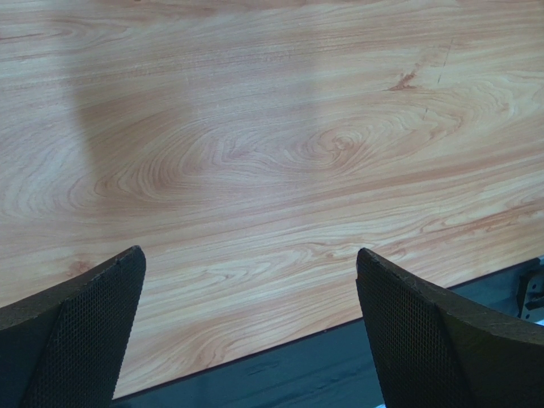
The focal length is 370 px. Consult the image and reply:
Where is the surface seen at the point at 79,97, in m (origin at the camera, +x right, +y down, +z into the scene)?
(-0.109, -0.060, 0.201)

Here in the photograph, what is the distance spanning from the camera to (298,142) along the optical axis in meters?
0.261

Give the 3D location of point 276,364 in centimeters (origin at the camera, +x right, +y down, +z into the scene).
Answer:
(0.3, 14.1, 32.1)

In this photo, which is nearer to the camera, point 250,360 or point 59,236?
point 59,236

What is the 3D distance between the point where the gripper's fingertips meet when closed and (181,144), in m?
0.112

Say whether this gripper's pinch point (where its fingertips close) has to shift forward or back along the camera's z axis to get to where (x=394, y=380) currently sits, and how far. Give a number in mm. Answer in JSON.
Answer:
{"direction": "back", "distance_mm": 39}

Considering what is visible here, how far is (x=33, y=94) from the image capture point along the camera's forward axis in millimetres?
193

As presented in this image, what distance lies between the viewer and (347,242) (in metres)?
0.308

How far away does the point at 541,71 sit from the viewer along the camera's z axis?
325 millimetres

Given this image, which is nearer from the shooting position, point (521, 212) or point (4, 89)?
point (4, 89)

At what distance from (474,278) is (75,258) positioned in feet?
1.211

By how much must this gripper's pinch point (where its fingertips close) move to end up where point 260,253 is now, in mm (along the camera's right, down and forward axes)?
(0, 17, 131)

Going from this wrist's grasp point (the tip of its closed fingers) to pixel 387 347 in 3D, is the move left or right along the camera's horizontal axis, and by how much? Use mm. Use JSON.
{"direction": "right", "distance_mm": 45}

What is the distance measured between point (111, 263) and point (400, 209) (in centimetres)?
25.8

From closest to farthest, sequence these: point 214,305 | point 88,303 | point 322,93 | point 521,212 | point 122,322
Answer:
point 88,303
point 122,322
point 322,93
point 214,305
point 521,212

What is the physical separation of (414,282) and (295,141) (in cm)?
17.1

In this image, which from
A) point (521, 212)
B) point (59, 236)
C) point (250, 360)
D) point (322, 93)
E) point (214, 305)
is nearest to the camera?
point (59, 236)

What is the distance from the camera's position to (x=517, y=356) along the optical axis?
60 millimetres

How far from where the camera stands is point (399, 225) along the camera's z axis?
32.2 cm

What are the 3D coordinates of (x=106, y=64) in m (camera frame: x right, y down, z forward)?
(-0.093, -0.079, 0.201)

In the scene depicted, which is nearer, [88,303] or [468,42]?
[88,303]

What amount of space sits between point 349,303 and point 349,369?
74 millimetres

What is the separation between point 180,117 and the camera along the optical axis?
226 mm

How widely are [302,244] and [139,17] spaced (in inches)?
7.48

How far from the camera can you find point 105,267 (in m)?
0.112

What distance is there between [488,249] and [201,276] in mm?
290

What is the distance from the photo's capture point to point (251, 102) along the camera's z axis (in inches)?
9.43
